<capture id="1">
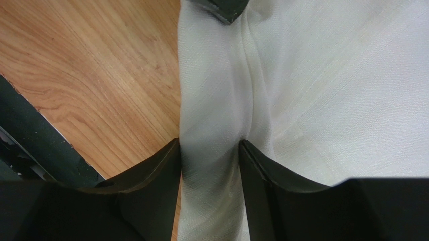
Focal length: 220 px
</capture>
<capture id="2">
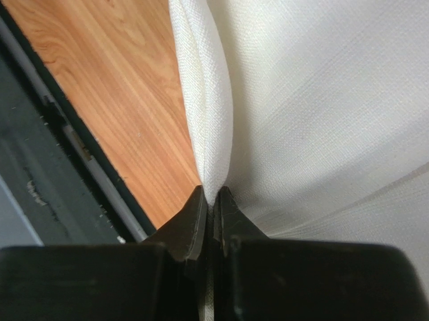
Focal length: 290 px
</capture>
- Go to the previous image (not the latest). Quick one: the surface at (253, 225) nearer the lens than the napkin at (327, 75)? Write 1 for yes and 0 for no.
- 1
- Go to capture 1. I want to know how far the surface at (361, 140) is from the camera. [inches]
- 6.4 in
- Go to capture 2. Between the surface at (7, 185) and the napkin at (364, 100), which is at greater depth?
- the surface at (7, 185)
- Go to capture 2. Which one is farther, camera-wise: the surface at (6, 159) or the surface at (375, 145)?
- the surface at (6, 159)
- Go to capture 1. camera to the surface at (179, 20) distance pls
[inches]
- 4.9 in
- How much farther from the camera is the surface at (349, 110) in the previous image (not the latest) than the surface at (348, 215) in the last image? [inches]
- 1.4 in
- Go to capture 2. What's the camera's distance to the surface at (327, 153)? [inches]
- 4.5 in
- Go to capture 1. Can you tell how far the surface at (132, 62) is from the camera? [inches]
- 5.5 in
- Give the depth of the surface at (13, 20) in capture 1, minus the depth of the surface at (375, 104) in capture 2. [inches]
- 1.1 in
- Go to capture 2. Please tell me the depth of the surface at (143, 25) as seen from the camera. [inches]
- 6.1 in
